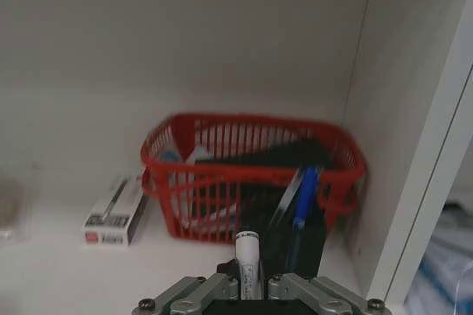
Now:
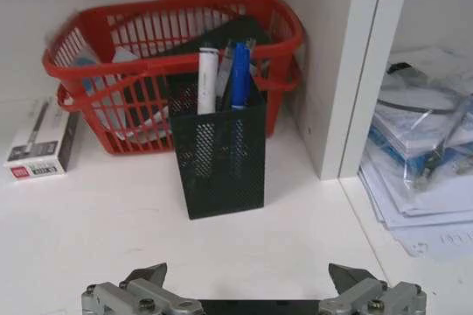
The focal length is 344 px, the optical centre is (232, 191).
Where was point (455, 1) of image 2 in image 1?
out of view
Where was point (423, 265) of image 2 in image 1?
out of view
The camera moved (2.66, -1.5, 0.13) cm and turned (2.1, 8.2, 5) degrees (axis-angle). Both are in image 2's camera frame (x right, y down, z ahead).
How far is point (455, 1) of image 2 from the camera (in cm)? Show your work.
In image 1: out of view, so can't triangulate
Depth by eye: about 47.0 cm
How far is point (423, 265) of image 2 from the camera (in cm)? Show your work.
In image 1: out of view, so can't triangulate
Depth by eye: about 27.3 cm
